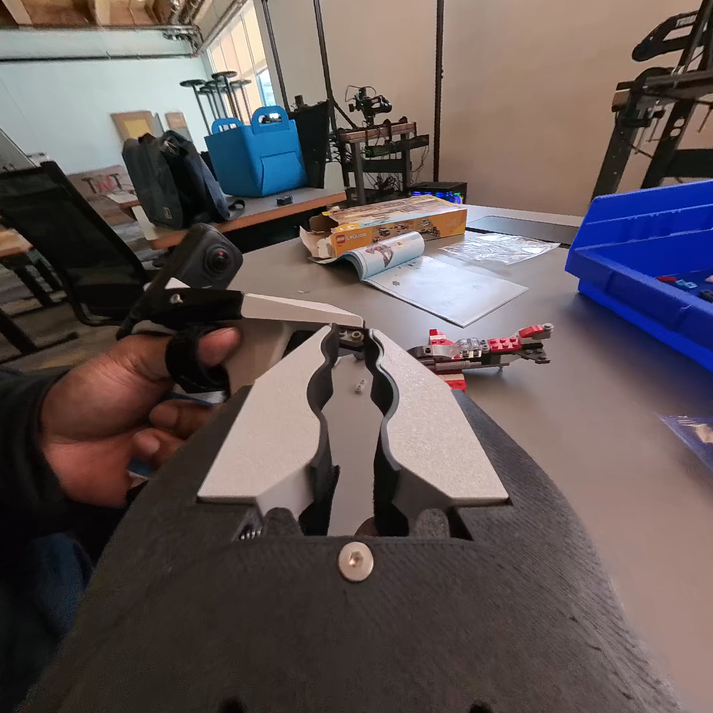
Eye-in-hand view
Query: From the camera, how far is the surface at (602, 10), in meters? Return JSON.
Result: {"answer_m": 1.785}
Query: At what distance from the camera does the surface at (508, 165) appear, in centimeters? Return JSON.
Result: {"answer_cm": 255.8}
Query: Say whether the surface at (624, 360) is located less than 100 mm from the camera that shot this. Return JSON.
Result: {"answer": false}
